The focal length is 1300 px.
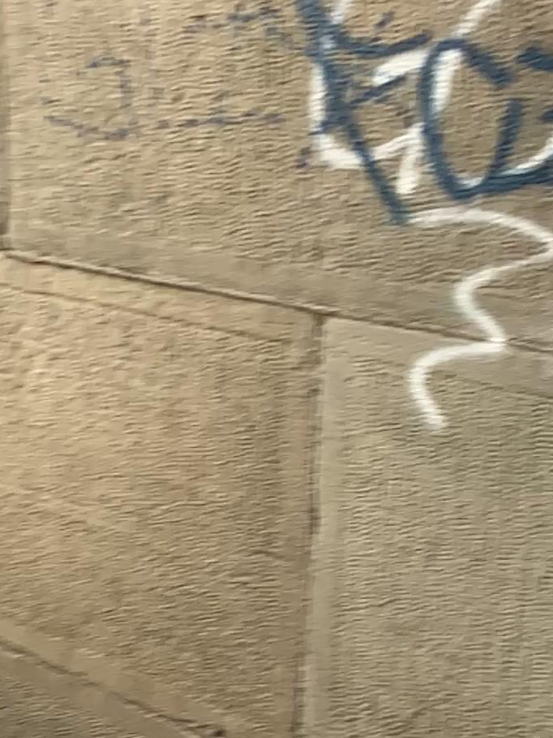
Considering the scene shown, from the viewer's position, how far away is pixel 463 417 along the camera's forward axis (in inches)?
82.1

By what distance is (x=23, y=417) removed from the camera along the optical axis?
2.82m

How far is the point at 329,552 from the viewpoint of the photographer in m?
2.31

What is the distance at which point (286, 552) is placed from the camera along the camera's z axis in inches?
93.7

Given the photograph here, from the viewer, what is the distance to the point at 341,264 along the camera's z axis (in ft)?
7.24

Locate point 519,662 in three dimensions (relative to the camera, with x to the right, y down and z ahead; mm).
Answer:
(392, 473, 2078)

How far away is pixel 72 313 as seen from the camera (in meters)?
2.67

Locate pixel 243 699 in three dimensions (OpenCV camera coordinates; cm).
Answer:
(-6, 64, 251)

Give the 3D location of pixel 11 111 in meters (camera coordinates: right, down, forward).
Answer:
(-0.54, -0.52, 2.70)

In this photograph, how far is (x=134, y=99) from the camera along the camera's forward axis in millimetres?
2471

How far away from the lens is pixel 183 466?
252 cm

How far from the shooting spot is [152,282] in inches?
98.8
